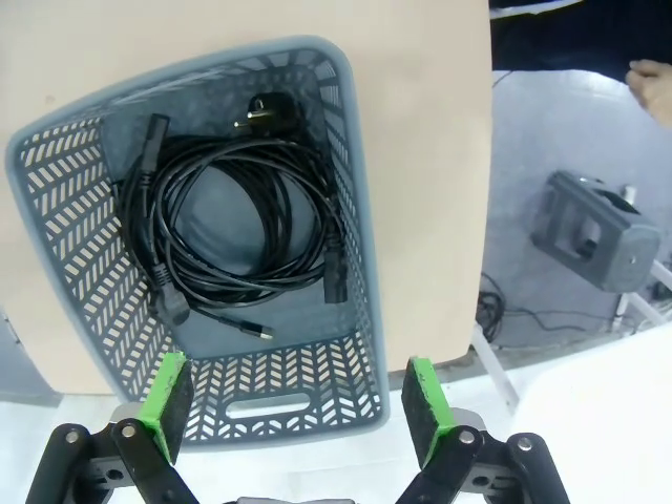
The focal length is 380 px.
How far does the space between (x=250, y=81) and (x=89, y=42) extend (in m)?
0.16

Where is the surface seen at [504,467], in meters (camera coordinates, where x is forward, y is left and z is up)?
(0.087, -0.046, -0.057)

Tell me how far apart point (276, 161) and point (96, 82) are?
0.19 m

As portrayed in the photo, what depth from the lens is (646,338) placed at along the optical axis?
0.55 metres

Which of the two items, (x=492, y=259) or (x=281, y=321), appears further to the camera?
(x=492, y=259)

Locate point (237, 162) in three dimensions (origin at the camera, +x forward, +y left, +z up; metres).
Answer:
(0.319, 0.088, 0.085)

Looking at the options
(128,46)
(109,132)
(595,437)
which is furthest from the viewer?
(595,437)

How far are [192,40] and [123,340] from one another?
0.27m

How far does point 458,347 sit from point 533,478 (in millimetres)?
401

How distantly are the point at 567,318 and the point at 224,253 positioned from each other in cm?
186.8

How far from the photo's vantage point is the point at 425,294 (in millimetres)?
419

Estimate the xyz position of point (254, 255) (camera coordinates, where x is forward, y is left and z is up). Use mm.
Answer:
(370, 82, 3)

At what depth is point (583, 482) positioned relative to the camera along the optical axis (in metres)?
0.50

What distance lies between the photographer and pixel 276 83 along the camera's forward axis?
0.963 ft

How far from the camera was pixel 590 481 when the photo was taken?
0.50m

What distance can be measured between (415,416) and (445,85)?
0.955 feet

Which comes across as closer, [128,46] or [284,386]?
[128,46]

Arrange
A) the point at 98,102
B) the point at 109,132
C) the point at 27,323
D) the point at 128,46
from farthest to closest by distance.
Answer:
the point at 27,323
the point at 109,132
the point at 128,46
the point at 98,102

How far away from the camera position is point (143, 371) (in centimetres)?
31.6

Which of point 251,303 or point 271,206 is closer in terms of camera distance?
point 271,206

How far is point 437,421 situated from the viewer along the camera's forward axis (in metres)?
0.10

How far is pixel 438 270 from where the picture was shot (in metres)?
0.41

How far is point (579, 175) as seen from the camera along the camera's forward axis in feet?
4.31
